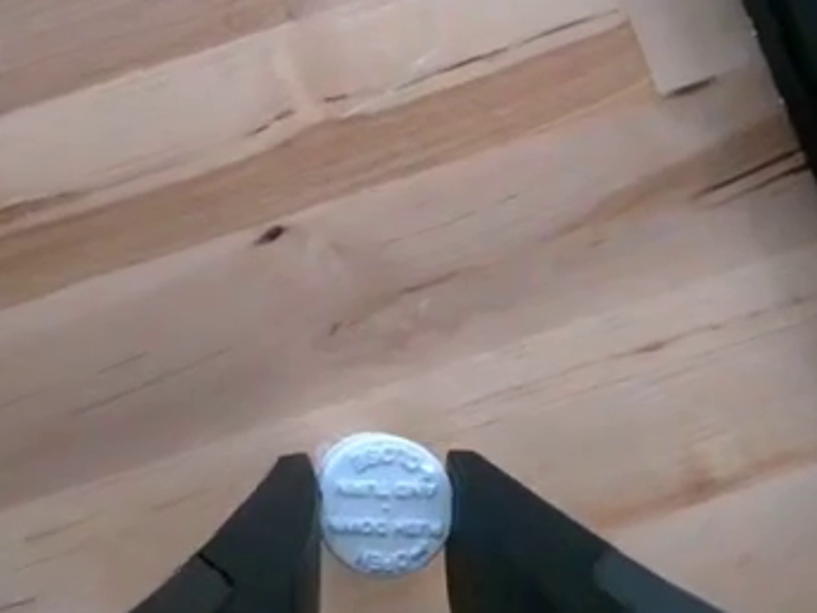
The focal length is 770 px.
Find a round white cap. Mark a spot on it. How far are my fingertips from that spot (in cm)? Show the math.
Where the fingertips would meet: pixel (384, 484), depth ≈ 10.9 cm
Round white cap: pixel (385, 488), depth ≈ 9.4 cm
Forward = object depth − fingertip depth = 9.4 − 10.9 = -1.5 cm
Right of the fingertips ≈ -0.1 cm
Down from the fingertips ≈ -0.2 cm
Total distance = √(forward² + right² + down²) = √((-1.5)² + (-0.1)² + (-0.2)²) = 1.5 cm
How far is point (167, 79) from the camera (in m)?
0.18
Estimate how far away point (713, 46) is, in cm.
18.2
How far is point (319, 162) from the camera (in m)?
0.18
